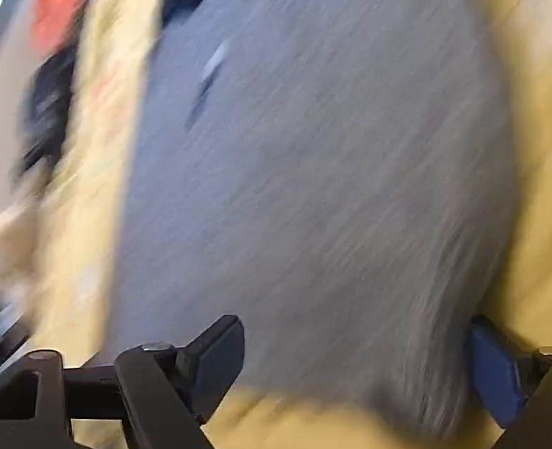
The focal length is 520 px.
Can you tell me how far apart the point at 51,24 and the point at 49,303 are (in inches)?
33.06

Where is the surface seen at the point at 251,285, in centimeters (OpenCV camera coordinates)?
(-1.2, 3.0, 25.4)

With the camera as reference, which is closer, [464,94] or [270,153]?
[464,94]

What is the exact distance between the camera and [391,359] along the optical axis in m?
0.160

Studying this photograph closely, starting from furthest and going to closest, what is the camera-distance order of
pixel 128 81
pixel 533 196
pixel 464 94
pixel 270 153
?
pixel 128 81
pixel 270 153
pixel 464 94
pixel 533 196

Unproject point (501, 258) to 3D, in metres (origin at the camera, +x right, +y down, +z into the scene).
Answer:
(0.064, 0.010, 0.140)

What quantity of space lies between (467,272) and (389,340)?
0.127 ft

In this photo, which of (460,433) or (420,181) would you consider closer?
(460,433)

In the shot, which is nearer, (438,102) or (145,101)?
(438,102)

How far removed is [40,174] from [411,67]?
0.996m

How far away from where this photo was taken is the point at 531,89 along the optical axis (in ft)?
0.470

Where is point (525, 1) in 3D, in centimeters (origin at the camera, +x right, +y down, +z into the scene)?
(8.3, -7.6, 15.1)

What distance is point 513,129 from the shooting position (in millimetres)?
144

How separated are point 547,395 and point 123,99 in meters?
0.662

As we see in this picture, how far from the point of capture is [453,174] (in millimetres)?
157

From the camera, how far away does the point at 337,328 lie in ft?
0.630

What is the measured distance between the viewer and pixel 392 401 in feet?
0.517

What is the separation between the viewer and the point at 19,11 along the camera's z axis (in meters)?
2.291

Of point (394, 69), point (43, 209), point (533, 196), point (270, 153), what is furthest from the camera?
point (43, 209)

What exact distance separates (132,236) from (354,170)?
0.298 meters

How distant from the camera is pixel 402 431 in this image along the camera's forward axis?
15.5cm

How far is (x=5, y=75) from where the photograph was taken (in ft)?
7.295

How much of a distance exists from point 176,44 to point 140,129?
94 millimetres
